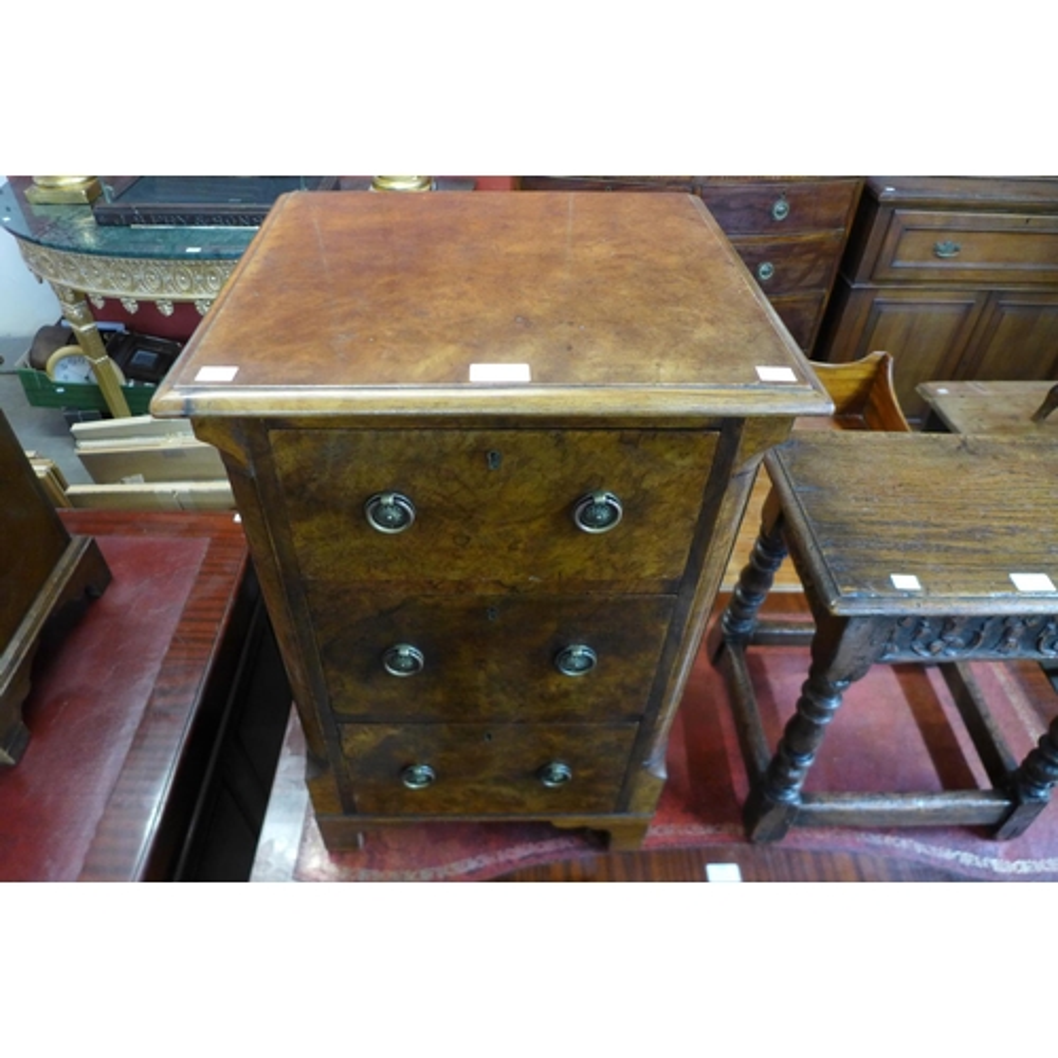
By my estimate, the chest of drawers top near (489,314) is 79 cm from the camera.
Looking at the drawer front near (496,502) and the middle drawer near (487,657), the camera sits closer to the drawer front.
When the point at (883,525) and the point at (585,845) are compared by camera distance, the farther is the point at (585,845).
The point at (392,591) lies at roughly 85 cm from the camera.
The range from the camera to the point at (690,760) is 130 cm.
The Euclidean distance from the middle drawer near (487,657) to the drawer front near (496,502) measures 20 cm.
